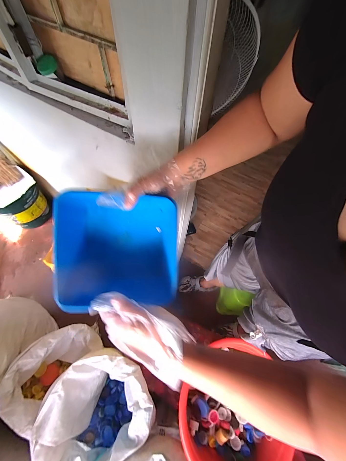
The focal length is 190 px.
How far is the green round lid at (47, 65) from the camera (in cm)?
46.4
